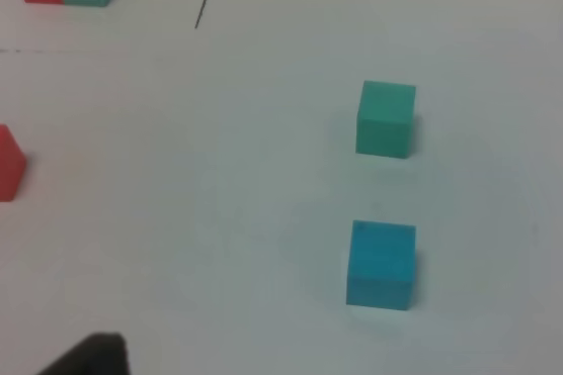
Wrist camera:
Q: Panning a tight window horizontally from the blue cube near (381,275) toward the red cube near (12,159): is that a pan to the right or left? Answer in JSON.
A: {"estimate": "left"}
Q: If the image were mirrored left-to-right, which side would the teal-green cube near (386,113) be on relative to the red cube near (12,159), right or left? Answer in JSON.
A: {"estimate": "left"}
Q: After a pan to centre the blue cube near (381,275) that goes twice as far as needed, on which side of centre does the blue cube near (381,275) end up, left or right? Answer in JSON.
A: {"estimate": "left"}
